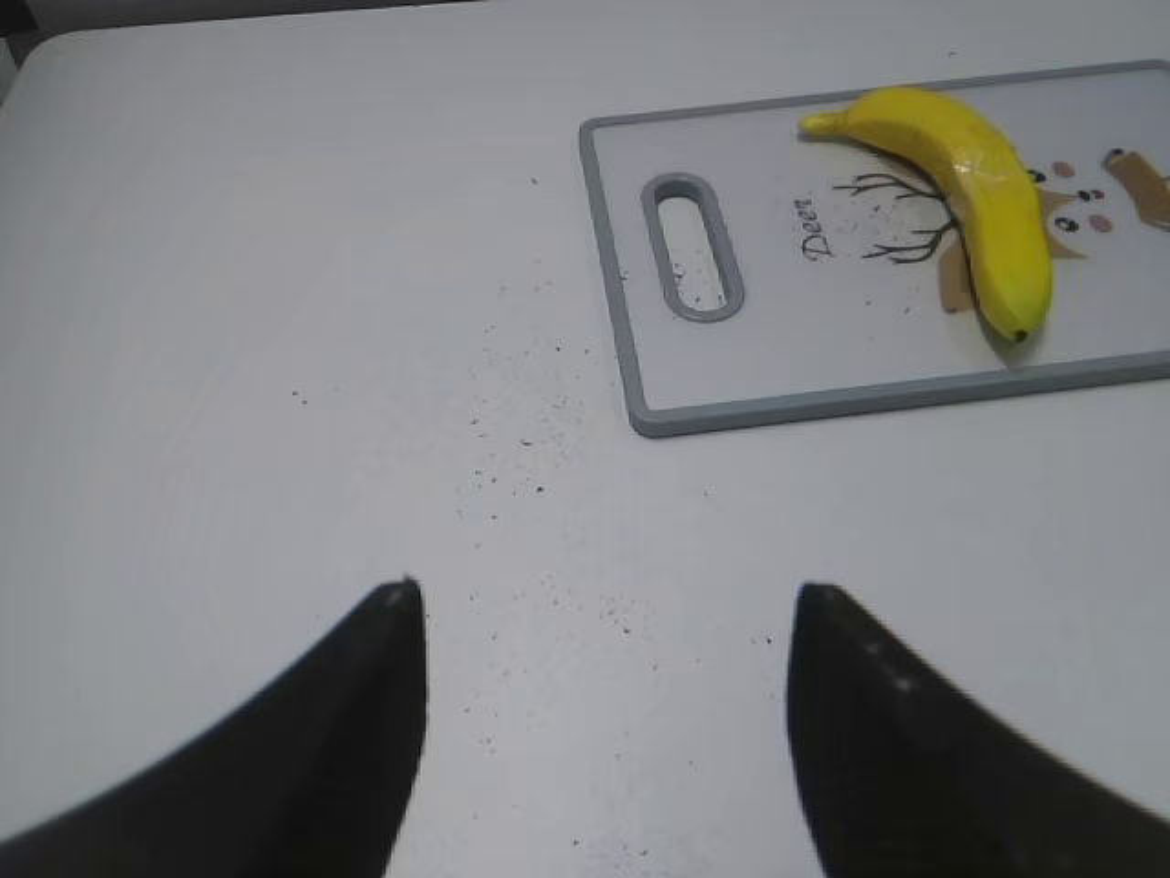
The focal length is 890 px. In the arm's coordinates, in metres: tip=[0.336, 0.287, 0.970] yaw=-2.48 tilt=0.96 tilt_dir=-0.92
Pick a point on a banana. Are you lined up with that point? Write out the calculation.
Banana: pixel (933, 128)
Going straight down, the gripper lands: below the picture
Gap right in the picture ≈ 0.173 m
Gap up in the picture ≈ 0.347 m
Picture right, in the arm's axes = (cos(yaw), sin(yaw)) = (cos(-2.48), sin(-2.48)) = (-0.789, -0.614)
Picture up, in the arm's axes = (-sin(yaw), cos(yaw)) = (0.614, -0.789)
Move = gap right × picture right + gap up × picture up = 0.173 × (-0.789, -0.614) + 0.347 × (0.614, -0.789) = (0.077, -0.380) m
Goal = tip + move = (0.336, 0.287) + (0.077, -0.380) = (0.413, -0.093) m
Distance to move = √(0.077² + (-0.380)²) = 0.388 m
Lined up (within 0.02 m)? 0.388 ≥ 0.02, so no
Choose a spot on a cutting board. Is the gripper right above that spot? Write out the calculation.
Cutting board: pixel (823, 302)
Going straight down, the gripper lands: below the picture
Gap right in the picture ≈ 0.112 m
Gap up in the picture ≈ 0.253 m
Picture right, in the arm's axes = (cos(yaw), sin(yaw)) = (cos(-2.48), sin(-2.48)) = (-0.789, -0.614)
Picture up, in the arm's axes = (-sin(yaw), cos(yaw)) = (0.614, -0.789)
Move = gap right × picture right + gap up × picture up = 0.112 × (-0.789, -0.614) + 0.253 × (0.614, -0.789) = (0.067, -0.268) m
Goal = tip + move = (0.336, 0.287) + (0.067, -0.268) = (0.403, 0.019) m
Distance to move = √(0.067² + (-0.268)²) = 0.276 m
Lined up (within 0.02 m)? 0.276 ≥ 0.02, so no
